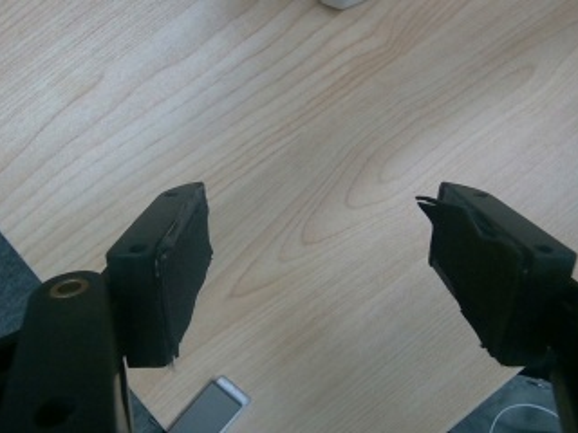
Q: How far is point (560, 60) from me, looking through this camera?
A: 21.2cm
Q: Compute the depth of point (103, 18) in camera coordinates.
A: 20.1cm
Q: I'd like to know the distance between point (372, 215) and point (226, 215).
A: 7.8cm
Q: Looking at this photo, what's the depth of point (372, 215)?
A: 20.9cm
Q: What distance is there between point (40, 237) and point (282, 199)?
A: 12.6cm
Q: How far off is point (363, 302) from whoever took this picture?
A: 21.0cm
